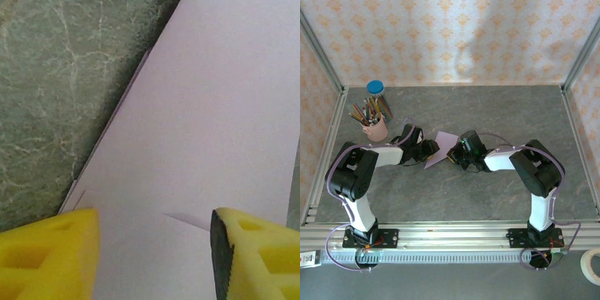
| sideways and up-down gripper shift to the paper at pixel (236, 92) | Right: 3.3cm and up: 1.9cm |
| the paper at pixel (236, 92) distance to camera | 12.9cm |
